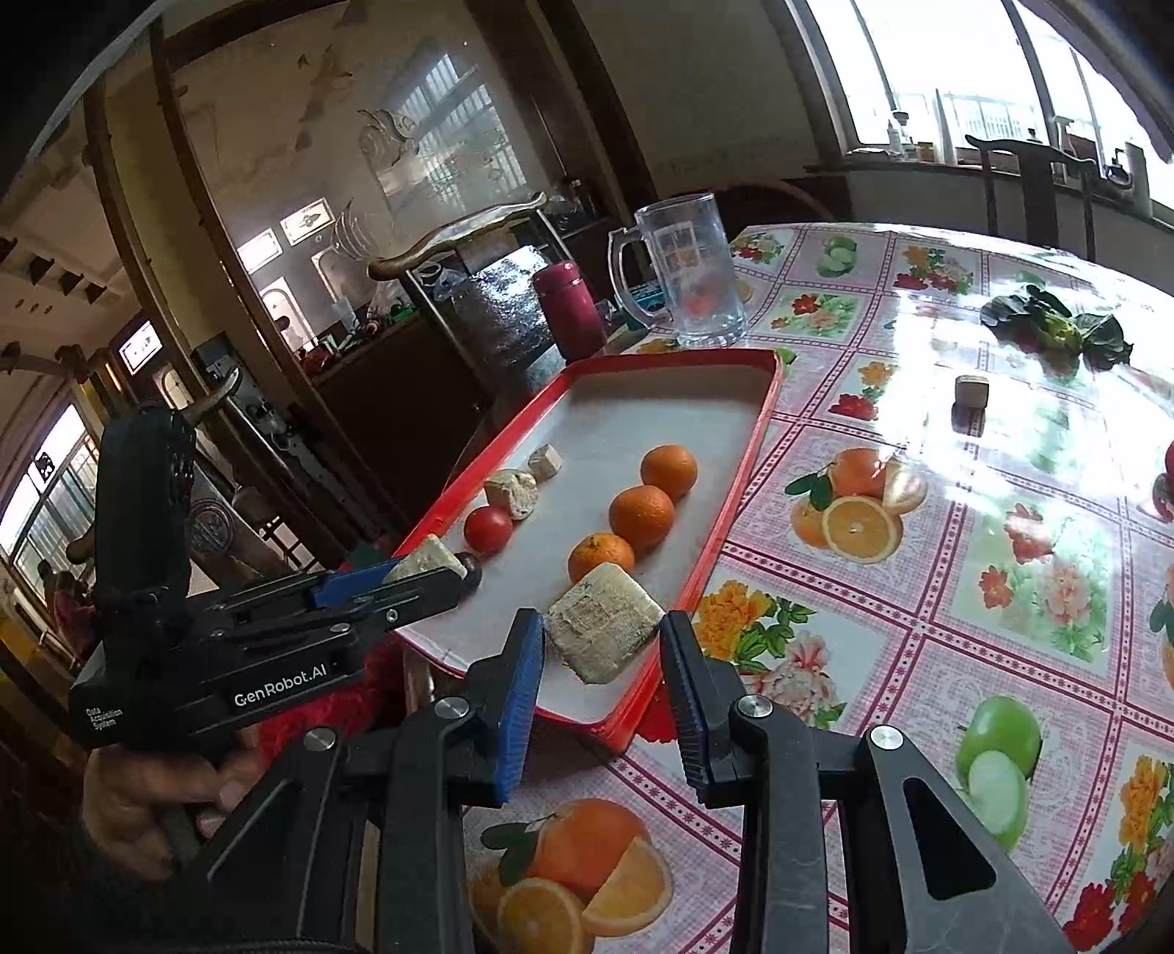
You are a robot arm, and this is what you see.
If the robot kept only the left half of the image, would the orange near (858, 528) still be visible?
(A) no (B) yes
(A)
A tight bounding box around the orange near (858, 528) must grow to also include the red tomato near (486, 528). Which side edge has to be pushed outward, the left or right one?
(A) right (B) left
(B)
